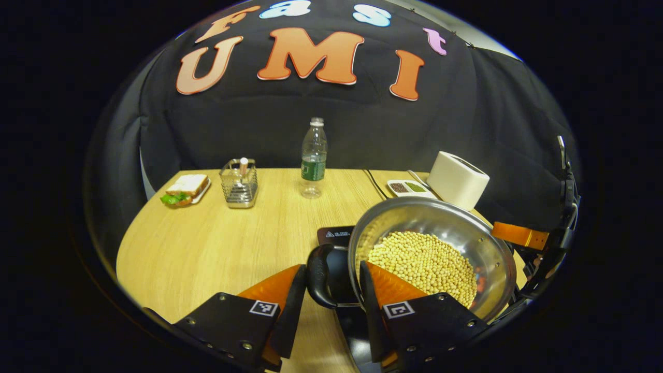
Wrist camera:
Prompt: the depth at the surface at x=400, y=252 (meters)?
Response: 0.210 meters.

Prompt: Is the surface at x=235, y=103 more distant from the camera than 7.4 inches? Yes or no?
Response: Yes.

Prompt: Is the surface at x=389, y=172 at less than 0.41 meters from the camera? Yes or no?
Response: No.

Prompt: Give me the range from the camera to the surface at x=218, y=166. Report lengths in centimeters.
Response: 58.5 centimeters.

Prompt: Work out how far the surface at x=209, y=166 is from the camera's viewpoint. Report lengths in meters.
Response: 0.571 meters.

